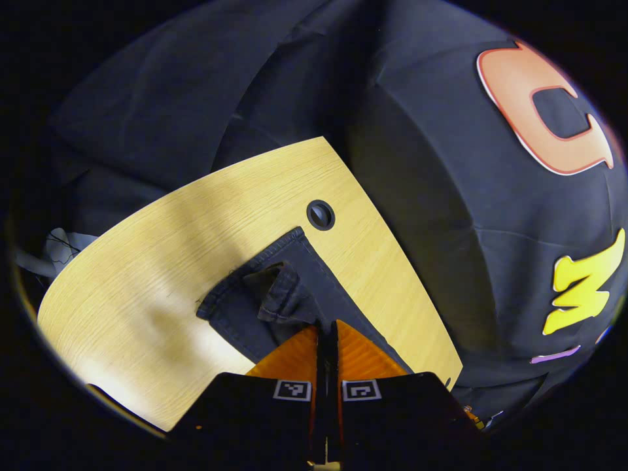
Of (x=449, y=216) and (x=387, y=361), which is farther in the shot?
(x=449, y=216)

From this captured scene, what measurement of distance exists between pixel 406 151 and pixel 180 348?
0.440m

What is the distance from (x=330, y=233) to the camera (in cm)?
32.6

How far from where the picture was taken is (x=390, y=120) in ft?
0.923

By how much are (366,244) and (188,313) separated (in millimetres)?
305

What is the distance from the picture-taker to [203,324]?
0.179 m

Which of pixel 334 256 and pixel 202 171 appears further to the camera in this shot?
pixel 202 171

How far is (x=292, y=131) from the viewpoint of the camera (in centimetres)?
45.0

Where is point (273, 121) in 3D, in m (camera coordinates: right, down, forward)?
(-0.108, -0.327, 0.451)

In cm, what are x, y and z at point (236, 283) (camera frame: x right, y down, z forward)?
(-8.5, 5.8, 21.0)

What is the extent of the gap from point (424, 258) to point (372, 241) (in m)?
0.142

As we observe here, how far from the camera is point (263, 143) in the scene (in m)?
0.519

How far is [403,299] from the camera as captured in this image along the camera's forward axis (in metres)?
0.389

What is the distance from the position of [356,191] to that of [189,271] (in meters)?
0.333

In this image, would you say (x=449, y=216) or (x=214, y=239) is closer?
(x=214, y=239)

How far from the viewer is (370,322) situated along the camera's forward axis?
0.318m

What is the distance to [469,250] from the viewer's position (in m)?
0.320

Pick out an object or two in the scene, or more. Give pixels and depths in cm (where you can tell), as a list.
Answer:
- black booth cloth (438,195): 30.9 cm
- light wooden table (131,282)
- jeans (269,295)
